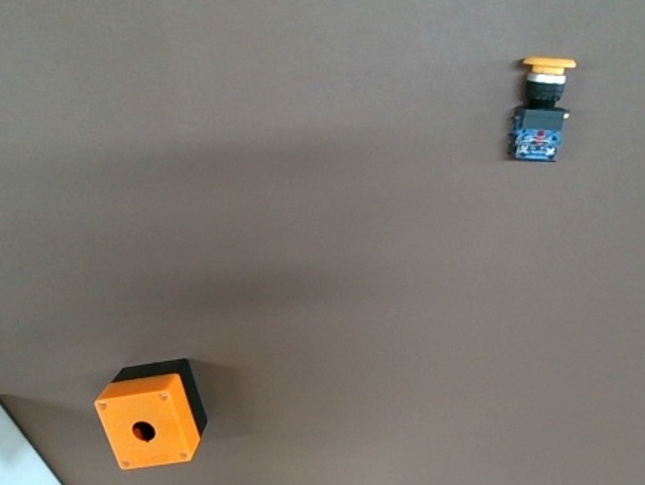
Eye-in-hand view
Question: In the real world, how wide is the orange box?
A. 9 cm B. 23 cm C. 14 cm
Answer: A.

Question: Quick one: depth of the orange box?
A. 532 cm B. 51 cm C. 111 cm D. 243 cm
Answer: B.

